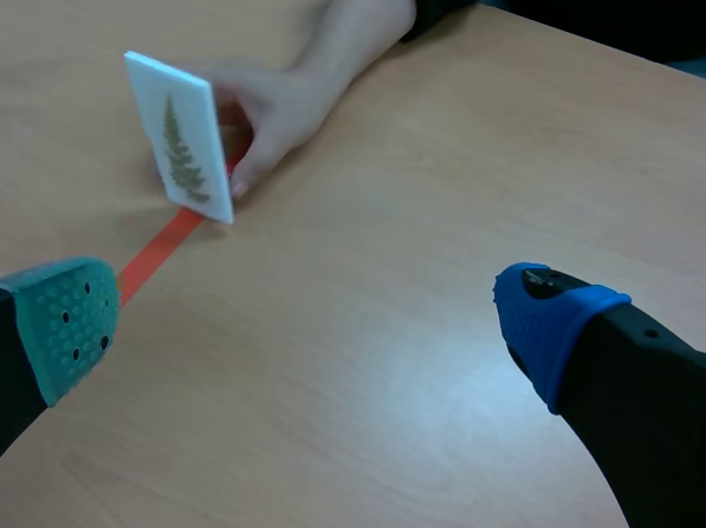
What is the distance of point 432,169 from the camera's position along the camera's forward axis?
1.320 feet

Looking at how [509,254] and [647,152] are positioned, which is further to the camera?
[647,152]

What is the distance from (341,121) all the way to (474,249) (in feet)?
0.56

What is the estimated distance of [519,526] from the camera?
10.41 inches

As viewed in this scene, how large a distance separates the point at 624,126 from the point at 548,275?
43.9cm

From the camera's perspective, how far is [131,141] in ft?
1.30

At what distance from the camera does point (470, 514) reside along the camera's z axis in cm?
26.6

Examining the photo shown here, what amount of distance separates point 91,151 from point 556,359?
410 mm

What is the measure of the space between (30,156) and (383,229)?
0.30 metres

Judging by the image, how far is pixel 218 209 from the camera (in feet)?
1.10

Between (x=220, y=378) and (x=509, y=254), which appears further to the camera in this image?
(x=509, y=254)

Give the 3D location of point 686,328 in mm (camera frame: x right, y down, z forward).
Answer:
(247, 48, 340)

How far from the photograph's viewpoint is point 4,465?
10.28 inches

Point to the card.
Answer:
[180,136]

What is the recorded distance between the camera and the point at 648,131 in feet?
1.47

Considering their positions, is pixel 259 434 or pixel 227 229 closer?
pixel 259 434

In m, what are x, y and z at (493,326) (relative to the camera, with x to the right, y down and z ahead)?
(0.100, 0.045, 0.330)

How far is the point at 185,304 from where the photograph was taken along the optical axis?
0.32m
